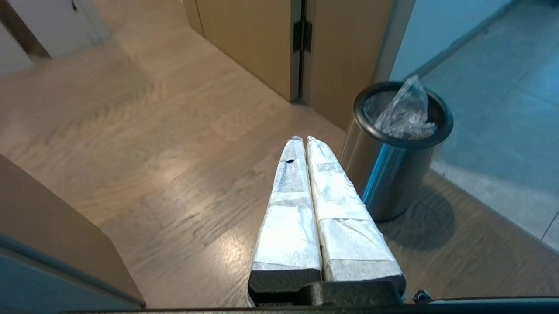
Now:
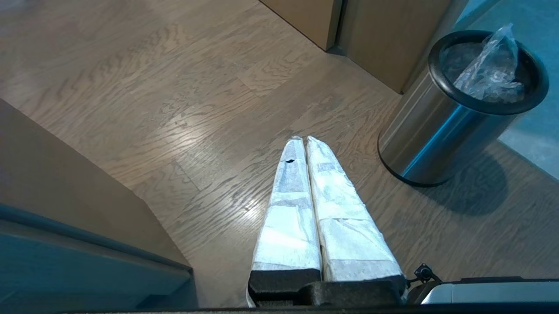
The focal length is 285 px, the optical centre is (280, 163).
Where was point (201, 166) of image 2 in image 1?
[167, 204]
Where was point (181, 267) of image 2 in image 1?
[135, 301]
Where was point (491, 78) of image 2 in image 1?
[410, 120]
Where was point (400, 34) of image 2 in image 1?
[346, 86]
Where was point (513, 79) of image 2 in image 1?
[427, 120]
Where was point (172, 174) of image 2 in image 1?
[139, 212]
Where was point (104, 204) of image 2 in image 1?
[52, 228]
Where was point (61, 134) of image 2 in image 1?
[42, 175]
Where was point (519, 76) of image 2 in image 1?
[430, 116]
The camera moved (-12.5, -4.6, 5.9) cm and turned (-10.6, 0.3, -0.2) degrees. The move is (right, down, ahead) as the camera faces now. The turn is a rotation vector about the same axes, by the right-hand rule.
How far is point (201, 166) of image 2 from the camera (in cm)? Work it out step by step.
Same point in image 1: (167, 204)
Lens distortion: small
Without the rotation = (167, 204) rotated by (10.6, -0.3, 0.2) degrees = (166, 151)
Shift in x = 166 − 201 = -35 px
Pixels from centre = 166 − 280 = -114 px
Depth = (focal length × move right − pixels from centre × move ahead) ÷ shift = (285 × (-12.5) − (-114) × 5.9) ÷ (-35) = (-3562.5 − (-672.6)) ÷ (-35) = -2889.9 ÷ (-35) = 82.6 cm
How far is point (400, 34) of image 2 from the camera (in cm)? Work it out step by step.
Same point in image 1: (346, 86)
Lens distortion: small
Without the rotation = (346, 86) rotated by (10.6, -0.3, 0.2) degrees = (349, 26)
Shift in x = 349 − 400 = -51 px
Pixels from centre = 349 − 280 = 69 px
Depth = (focal length × move right − pixels from centre × move ahead) ÷ shift = (285 × (-12.5) − 69 × 5.9) ÷ (-51) = (-3562.5 − 407.1) ÷ (-51) = -3969.6 ÷ (-51) = 77.8 cm
